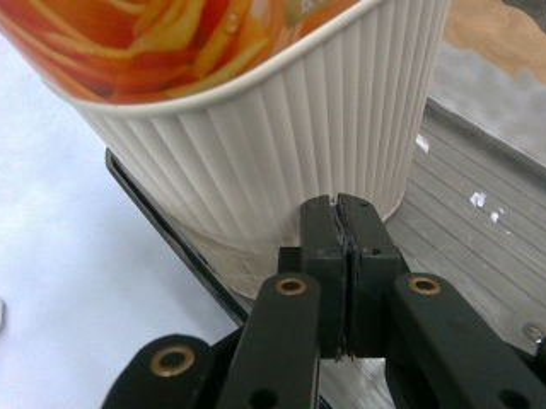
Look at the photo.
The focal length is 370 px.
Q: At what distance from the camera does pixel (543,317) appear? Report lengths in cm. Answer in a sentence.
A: Pixel (543,317) lies at roughly 13.8cm from the camera.
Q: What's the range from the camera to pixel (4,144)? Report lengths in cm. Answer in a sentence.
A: Relative to the camera, pixel (4,144) sits at a depth of 23.8cm.
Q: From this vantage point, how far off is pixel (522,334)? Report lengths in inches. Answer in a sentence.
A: The range from the camera to pixel (522,334) is 5.4in.
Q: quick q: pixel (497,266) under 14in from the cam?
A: yep
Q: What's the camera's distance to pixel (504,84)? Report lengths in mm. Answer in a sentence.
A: Relative to the camera, pixel (504,84) sits at a depth of 161mm.
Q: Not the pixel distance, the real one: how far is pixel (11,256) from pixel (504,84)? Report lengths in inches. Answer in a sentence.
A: Pixel (504,84) lies at a distance from pixel (11,256) of about 10.0in.
